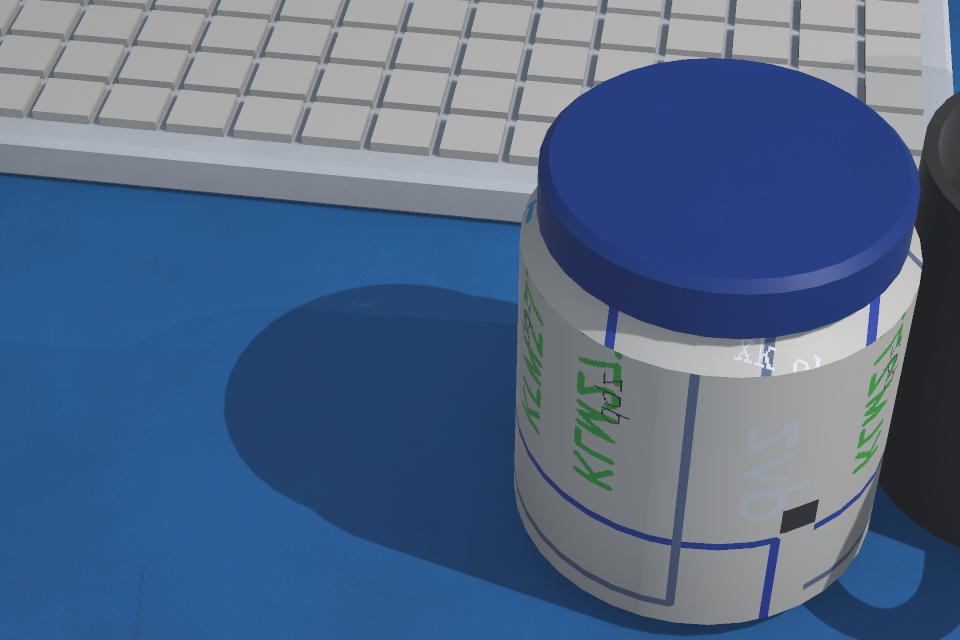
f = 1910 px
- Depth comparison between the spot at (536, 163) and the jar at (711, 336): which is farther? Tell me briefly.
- The spot at (536, 163), I'd say.
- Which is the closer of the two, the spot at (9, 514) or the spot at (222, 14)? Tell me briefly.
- That's the spot at (9, 514).
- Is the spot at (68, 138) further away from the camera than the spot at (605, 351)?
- Yes.
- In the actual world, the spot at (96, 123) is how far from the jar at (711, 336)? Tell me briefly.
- ~9.2 inches
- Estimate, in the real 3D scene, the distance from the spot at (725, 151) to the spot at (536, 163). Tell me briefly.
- Straight line: 5.5 inches.
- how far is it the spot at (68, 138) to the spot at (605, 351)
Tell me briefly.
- My estimate is 8.5 inches.
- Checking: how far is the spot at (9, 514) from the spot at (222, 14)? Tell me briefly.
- They're about 7.4 inches apart.
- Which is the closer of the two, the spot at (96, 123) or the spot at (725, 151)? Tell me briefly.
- That would be the spot at (725, 151).
